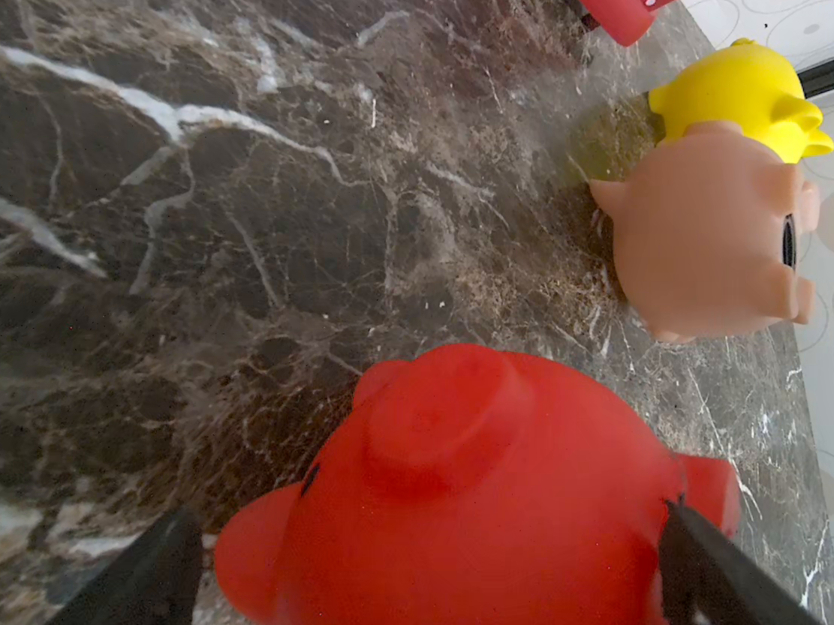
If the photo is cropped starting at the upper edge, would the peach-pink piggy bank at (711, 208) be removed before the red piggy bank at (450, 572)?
yes

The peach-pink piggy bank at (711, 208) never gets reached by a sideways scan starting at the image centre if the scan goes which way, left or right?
left

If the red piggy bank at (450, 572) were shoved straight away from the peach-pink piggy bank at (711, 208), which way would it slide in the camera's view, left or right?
left

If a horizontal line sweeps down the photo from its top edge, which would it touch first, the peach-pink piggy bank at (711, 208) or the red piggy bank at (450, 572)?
the peach-pink piggy bank

